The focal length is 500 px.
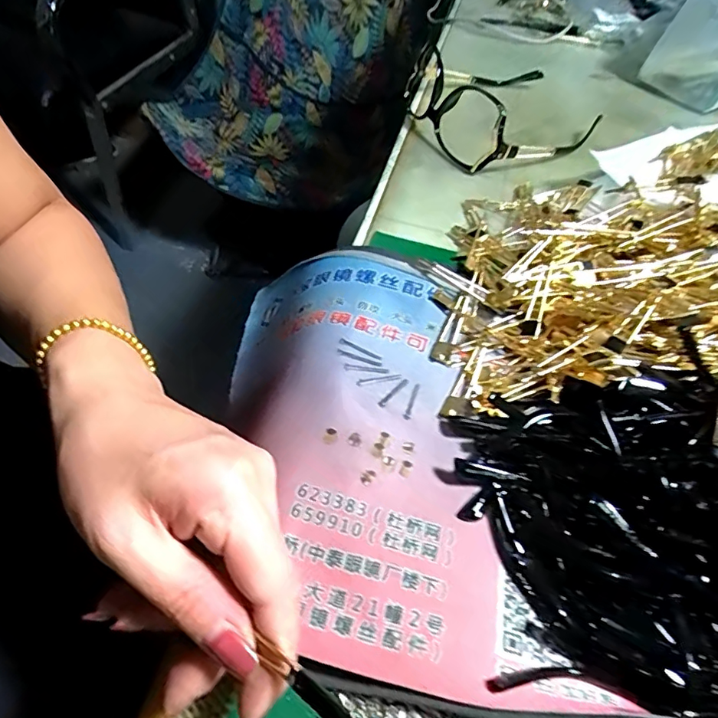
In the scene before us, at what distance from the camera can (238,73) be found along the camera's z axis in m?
1.155

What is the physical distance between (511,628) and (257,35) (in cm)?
131.9

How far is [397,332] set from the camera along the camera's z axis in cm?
30.6

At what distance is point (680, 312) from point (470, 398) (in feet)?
0.424

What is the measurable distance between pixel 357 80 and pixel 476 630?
1221 millimetres

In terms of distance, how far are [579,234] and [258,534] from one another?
11.06 inches

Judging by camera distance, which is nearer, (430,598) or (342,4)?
(430,598)

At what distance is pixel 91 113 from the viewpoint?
1100mm

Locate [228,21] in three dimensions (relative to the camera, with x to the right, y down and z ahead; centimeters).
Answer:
(-29.7, -76.7, 114.6)

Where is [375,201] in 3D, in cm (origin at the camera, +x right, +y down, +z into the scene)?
(1.3, -12.3, 39.1)

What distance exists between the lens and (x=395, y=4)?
3.633 ft

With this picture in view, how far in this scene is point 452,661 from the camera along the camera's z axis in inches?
7.92

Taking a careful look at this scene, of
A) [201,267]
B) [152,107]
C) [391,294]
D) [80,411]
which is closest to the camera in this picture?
[80,411]

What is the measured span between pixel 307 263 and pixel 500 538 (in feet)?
0.741

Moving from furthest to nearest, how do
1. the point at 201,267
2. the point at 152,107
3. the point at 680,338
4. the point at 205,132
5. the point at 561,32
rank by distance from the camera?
1. the point at 201,267
2. the point at 205,132
3. the point at 152,107
4. the point at 561,32
5. the point at 680,338

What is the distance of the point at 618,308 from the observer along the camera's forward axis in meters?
0.289

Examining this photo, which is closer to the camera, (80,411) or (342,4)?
(80,411)

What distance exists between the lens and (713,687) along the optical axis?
189 mm

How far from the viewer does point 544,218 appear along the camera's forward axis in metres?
0.376

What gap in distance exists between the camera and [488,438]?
0.867ft

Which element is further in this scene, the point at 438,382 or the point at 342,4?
the point at 342,4

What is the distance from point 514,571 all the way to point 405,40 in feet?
3.876

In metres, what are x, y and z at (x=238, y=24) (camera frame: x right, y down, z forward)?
(-0.274, -0.762, 1.146)
